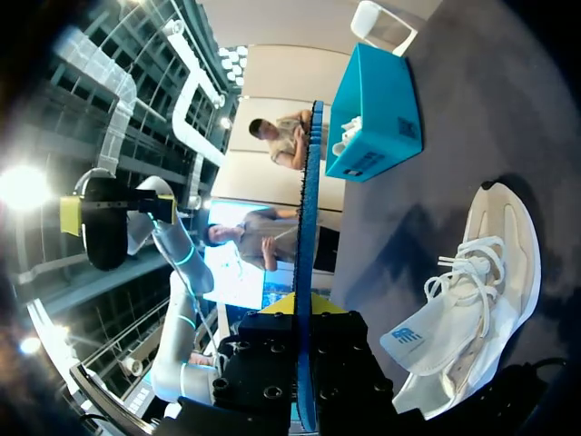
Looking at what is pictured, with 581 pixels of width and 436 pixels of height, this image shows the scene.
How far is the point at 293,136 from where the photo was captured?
1464 mm

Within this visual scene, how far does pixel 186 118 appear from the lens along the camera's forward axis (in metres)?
4.09

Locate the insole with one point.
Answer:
(309, 228)

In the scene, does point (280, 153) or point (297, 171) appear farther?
point (297, 171)

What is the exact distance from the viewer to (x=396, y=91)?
30.5 centimetres

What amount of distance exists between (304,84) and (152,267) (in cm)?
537.1

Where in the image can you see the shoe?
(467, 301)

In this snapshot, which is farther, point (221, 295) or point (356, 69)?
point (221, 295)

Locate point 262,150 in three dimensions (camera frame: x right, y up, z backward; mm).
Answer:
(-475, 856, -2088)

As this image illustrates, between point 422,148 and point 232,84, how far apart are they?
650.5 cm

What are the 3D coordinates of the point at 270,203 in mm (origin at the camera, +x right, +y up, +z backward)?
(-334, 196, -1891)

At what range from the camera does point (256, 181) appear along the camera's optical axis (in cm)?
195.1

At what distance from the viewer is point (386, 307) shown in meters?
0.39

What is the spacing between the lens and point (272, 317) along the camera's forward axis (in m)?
0.07

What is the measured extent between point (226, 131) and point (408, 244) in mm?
6418

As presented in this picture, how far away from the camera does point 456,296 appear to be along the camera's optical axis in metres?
0.12

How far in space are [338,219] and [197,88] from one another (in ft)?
18.19

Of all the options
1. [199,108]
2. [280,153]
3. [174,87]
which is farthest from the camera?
[199,108]

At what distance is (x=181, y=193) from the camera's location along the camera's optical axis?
5.00 m
